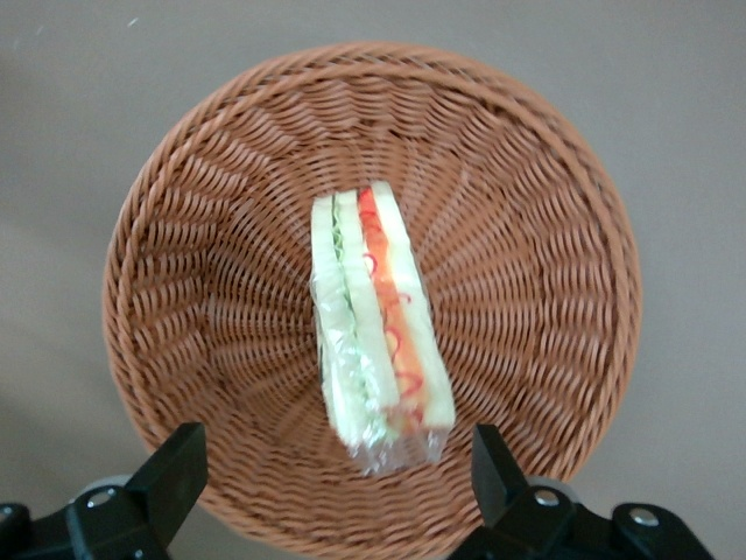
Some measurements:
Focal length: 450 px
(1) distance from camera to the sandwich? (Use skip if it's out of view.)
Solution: Roughly 199 mm from the viewpoint.
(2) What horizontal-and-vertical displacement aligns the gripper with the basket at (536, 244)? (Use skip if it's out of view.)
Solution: Slide 113 mm right and 58 mm up.
